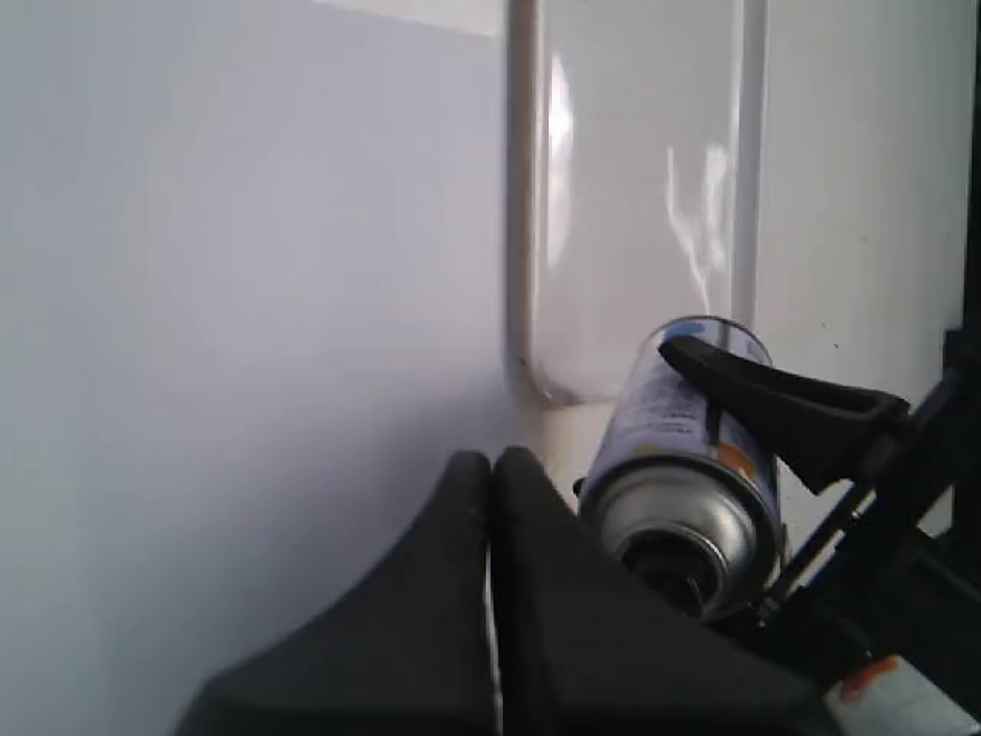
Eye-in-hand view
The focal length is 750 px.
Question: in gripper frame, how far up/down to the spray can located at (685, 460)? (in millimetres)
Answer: 36 mm down

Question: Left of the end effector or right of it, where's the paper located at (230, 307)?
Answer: left

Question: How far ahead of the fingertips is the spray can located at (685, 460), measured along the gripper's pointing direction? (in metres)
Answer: 0.085 m

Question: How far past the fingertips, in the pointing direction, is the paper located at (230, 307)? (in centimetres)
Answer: 14.7 cm

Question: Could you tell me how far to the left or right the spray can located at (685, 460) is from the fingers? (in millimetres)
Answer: 54 mm to the right

